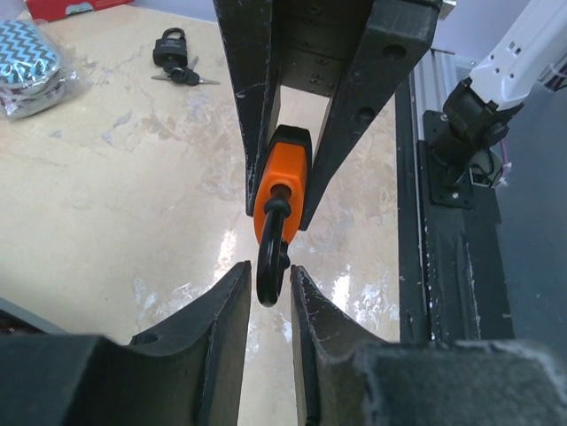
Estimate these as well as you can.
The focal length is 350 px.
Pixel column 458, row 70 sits 707mm from the camera.
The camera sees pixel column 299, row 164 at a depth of 145mm.
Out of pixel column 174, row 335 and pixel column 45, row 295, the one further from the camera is pixel column 45, row 295.
